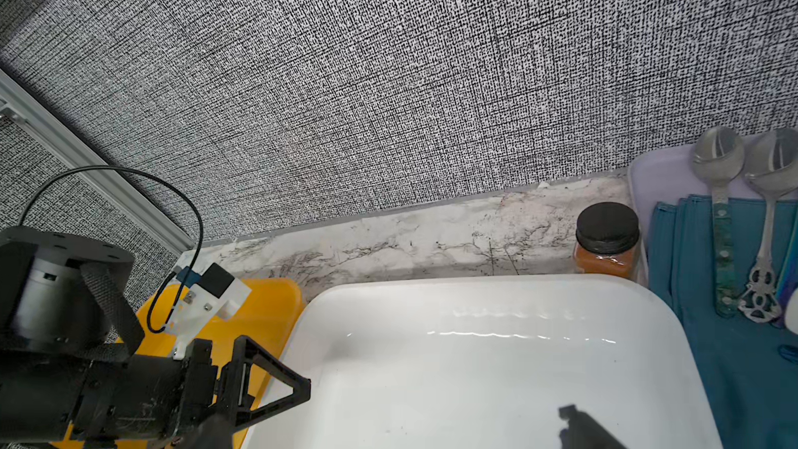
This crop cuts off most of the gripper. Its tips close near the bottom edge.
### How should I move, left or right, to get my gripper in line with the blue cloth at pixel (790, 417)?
right

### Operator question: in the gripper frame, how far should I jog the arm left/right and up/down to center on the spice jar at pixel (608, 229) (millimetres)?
166 mm right, 22 mm down

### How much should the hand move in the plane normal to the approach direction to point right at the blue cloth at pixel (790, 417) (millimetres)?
255 mm right, 104 mm down

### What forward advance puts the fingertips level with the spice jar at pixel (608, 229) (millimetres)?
184 mm

